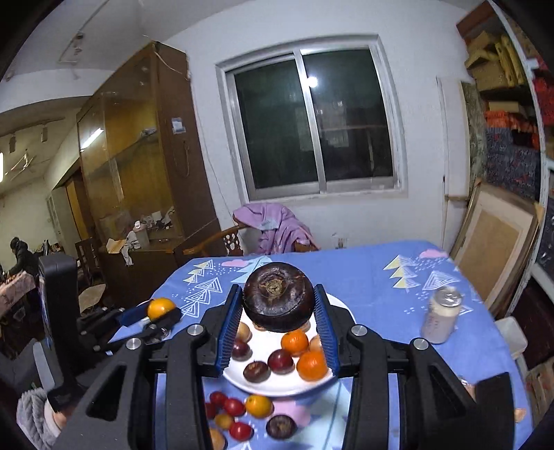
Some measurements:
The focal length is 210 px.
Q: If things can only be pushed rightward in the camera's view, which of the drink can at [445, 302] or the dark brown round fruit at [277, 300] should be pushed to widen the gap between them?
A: the drink can
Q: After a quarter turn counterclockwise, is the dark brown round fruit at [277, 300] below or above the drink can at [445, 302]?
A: below
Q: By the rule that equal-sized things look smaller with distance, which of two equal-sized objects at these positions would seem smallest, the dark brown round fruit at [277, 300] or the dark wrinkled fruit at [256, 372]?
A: the dark wrinkled fruit
